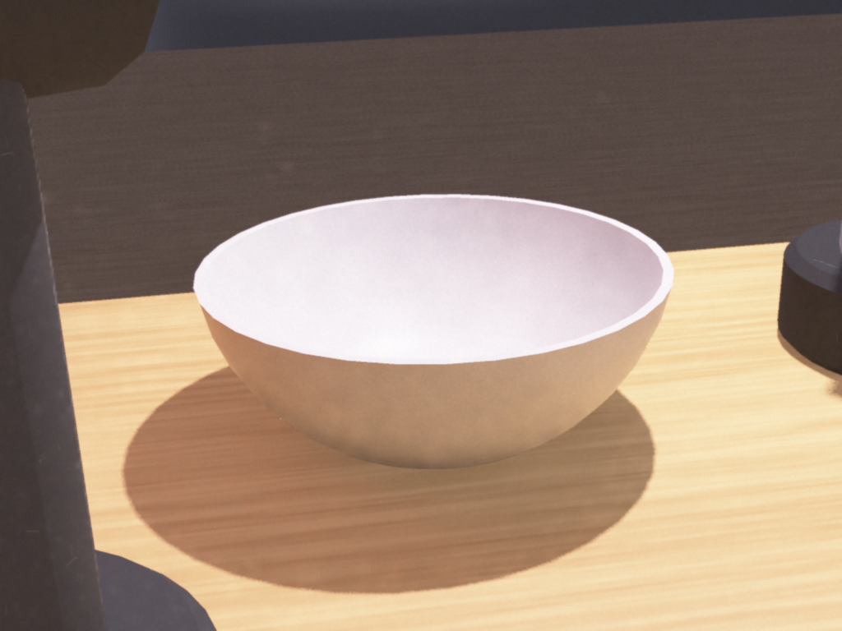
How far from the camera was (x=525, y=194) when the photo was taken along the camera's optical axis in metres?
2.678

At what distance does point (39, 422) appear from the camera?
0.652 feet

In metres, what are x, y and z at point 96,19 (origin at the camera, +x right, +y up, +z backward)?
(-0.048, 0.044, -0.181)

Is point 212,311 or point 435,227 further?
point 435,227

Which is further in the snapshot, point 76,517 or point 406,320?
point 406,320

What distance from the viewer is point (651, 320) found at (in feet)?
1.130

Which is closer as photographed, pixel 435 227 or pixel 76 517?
pixel 76 517

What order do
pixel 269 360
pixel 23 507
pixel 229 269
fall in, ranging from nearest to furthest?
pixel 23 507, pixel 269 360, pixel 229 269

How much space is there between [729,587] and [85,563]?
6.63 inches

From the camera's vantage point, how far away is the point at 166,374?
437 mm

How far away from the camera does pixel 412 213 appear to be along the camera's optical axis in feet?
1.456

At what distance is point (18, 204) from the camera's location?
0.189m

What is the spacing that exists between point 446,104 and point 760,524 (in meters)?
3.233

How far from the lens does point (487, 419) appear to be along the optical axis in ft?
1.068

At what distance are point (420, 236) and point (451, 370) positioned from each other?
14.0 cm

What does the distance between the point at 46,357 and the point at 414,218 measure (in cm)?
25.4

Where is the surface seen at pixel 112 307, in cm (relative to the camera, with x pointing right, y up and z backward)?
(-12.6, 0.3, -49.7)

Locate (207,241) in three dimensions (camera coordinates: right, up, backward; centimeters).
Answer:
(-42.7, 14.9, -243.8)

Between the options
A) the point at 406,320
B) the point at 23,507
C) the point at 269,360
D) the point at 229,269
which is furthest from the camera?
the point at 406,320

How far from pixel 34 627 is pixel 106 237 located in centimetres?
235.3

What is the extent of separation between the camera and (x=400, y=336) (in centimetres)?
43.6

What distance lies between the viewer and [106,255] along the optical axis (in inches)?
93.36

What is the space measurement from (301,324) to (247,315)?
0.083 feet
